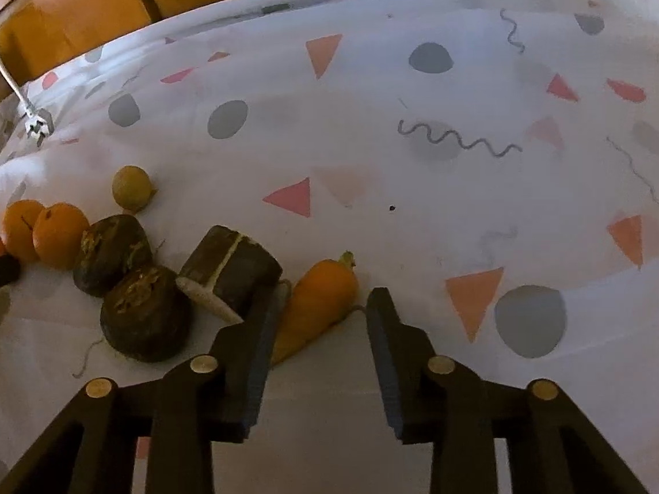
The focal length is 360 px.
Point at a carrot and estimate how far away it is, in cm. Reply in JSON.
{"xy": [324, 295], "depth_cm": 11.9}
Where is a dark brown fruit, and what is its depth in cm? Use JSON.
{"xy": [145, 319], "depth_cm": 12.1}
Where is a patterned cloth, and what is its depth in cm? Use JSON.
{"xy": [560, 178], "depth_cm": 14.3}
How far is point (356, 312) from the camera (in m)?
0.13
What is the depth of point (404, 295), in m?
0.13
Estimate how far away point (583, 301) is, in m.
0.11
